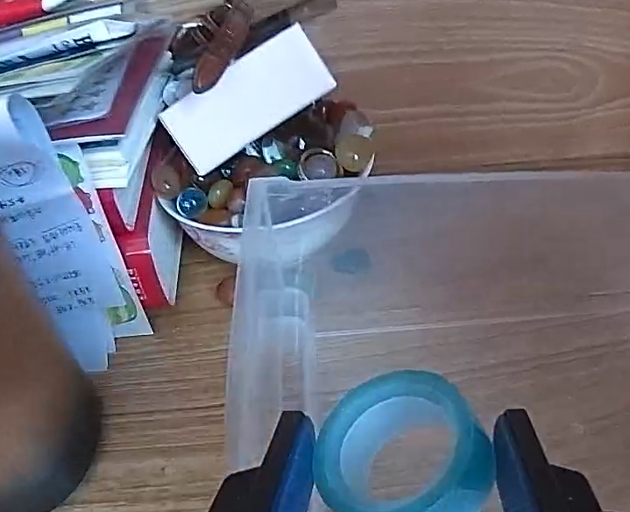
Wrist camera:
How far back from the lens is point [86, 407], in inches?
roughly 8.1 in
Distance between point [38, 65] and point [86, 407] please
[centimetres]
roughly 13.4 cm
